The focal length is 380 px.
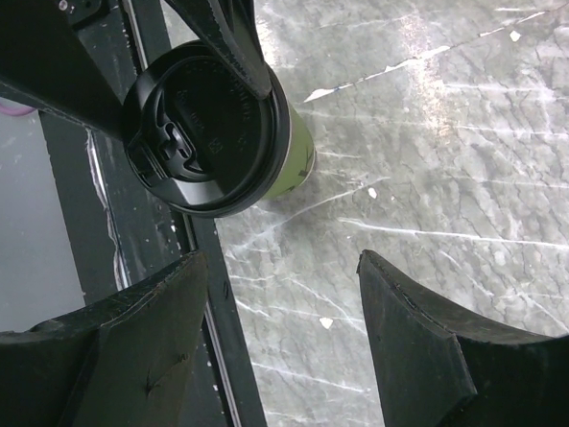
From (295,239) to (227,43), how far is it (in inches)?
7.32

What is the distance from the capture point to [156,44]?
1.127 feet

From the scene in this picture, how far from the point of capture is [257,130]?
174 mm

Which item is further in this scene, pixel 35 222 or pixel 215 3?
pixel 35 222

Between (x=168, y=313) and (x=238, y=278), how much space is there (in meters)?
0.211

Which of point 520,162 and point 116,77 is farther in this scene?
point 116,77

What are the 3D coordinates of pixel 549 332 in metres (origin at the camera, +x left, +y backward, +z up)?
(-0.178, -0.246, -0.080)

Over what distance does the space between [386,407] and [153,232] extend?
0.280 metres

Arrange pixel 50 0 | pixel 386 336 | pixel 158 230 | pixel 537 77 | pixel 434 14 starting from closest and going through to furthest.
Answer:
pixel 386 336, pixel 50 0, pixel 537 77, pixel 434 14, pixel 158 230

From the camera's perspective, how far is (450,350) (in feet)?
0.205

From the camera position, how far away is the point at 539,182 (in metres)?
0.246

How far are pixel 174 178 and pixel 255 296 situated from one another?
0.507ft

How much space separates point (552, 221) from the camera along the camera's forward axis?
9.62 inches

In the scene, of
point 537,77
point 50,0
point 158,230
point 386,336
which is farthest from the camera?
point 158,230

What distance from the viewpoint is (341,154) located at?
0.289m

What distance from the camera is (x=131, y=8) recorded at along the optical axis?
35.3cm

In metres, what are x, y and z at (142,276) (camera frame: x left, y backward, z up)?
(0.129, -0.346, -0.058)

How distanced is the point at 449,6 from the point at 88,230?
1.177ft

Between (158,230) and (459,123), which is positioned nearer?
(459,123)

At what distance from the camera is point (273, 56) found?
30.5cm

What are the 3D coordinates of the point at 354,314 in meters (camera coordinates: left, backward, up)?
(-0.054, -0.287, -0.077)

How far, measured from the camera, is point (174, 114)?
188 millimetres

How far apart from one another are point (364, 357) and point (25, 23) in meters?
0.283
